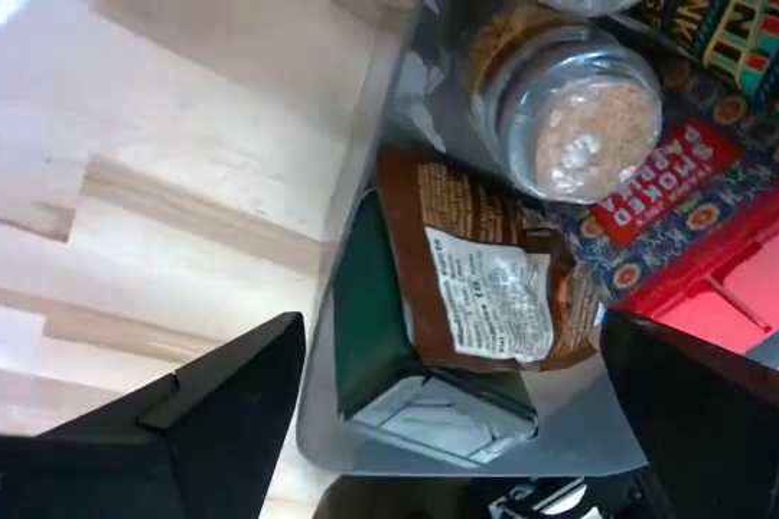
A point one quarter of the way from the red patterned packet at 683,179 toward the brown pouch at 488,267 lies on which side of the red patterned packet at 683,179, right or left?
left

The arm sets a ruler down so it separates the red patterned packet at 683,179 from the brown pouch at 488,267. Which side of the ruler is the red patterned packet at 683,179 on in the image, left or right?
right

